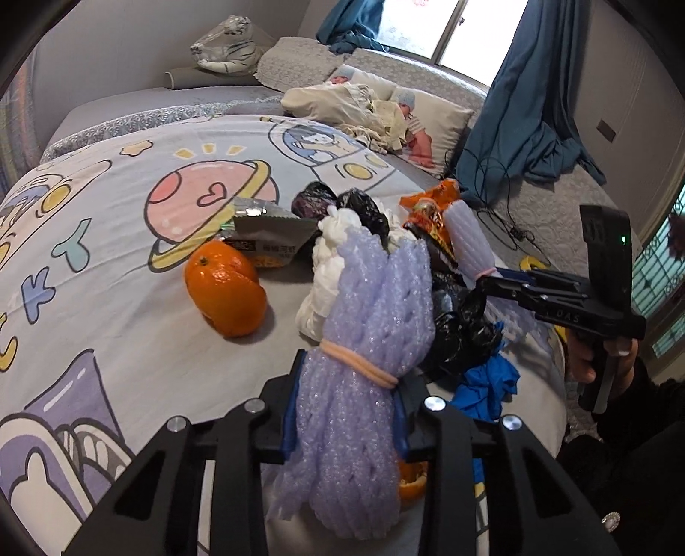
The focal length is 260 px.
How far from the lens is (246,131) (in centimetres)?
36.0

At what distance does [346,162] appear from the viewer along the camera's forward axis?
372 mm

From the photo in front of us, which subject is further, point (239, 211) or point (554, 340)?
point (554, 340)

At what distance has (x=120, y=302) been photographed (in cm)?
13.2

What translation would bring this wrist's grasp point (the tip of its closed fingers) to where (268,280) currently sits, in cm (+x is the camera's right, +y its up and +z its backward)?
(-5.5, 4.2, -5.9)

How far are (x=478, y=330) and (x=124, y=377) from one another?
0.213 m

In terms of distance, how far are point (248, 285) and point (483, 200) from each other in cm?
111.4

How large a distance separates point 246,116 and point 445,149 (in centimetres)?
84.5

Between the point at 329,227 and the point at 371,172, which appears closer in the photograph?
the point at 329,227

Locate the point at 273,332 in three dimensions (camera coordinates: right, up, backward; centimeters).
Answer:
(-4.4, -2.7, -16.3)

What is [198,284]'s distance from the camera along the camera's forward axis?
13.7cm

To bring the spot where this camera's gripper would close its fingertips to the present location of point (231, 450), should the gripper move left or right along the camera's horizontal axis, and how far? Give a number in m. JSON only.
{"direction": "left", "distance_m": 0.030}

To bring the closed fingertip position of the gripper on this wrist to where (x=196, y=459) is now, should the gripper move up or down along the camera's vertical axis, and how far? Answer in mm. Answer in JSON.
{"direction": "down", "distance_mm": 17}

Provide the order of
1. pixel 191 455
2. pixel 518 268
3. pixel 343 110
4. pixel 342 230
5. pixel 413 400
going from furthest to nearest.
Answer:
pixel 343 110 → pixel 518 268 → pixel 342 230 → pixel 413 400 → pixel 191 455

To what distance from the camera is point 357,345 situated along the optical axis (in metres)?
0.091

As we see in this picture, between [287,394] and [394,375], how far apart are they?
0.126ft

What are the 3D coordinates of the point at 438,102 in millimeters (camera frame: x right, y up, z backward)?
(416, 824, -874)

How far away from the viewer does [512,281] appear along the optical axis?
0.654ft

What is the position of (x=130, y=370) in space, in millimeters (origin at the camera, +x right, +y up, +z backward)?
(-123, -46, -110)

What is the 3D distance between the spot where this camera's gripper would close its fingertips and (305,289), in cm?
7.9

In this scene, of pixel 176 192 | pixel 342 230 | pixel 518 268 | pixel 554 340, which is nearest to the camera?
pixel 342 230

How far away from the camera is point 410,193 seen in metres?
0.374

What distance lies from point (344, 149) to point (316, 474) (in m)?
0.468

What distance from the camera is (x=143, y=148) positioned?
0.818 ft

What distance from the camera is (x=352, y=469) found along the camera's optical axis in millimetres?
70

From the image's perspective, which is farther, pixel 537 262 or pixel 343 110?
pixel 343 110

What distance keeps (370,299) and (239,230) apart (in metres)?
0.115
